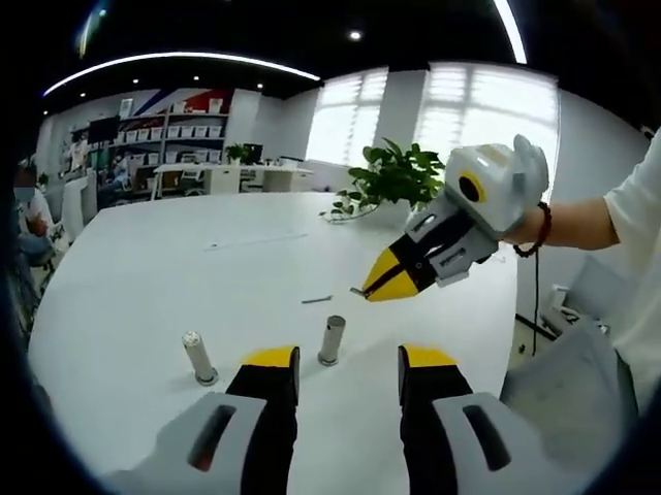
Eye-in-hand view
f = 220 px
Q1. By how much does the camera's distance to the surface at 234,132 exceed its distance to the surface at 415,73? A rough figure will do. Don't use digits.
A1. Two hundred two centimetres

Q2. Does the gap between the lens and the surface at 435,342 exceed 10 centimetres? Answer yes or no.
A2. Yes

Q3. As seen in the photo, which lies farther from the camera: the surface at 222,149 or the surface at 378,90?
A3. The surface at 222,149

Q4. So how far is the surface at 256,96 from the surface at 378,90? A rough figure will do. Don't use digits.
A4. Three hundred thirty-five centimetres

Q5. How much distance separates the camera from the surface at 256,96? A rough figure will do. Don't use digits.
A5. Four hundred fourteen centimetres

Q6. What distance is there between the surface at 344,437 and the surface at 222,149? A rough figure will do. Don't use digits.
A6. Five hundred fifty-three centimetres

